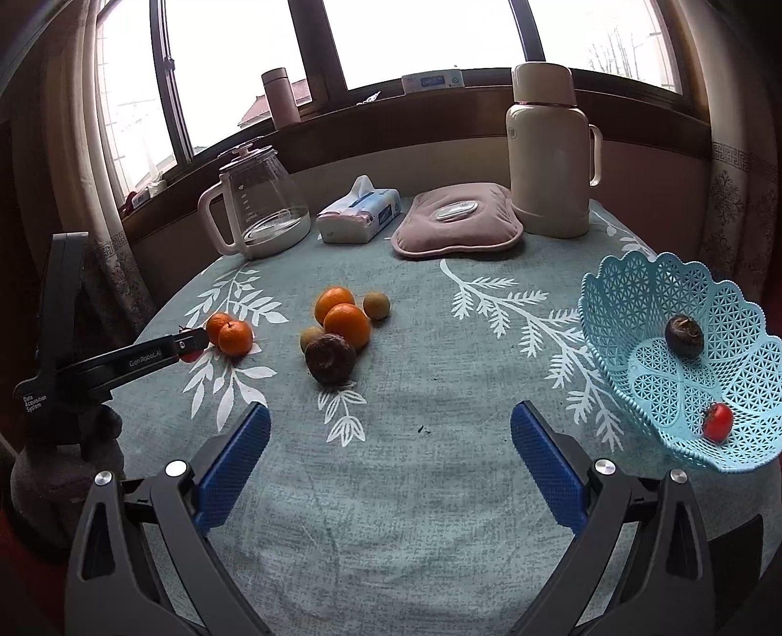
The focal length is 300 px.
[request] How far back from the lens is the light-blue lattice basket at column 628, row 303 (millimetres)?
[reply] 200 millimetres
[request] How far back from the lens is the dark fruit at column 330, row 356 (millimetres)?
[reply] 231 millimetres
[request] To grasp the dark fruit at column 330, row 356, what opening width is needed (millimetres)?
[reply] 41 millimetres
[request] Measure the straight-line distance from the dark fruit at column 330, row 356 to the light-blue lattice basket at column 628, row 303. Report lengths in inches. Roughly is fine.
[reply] 10 inches
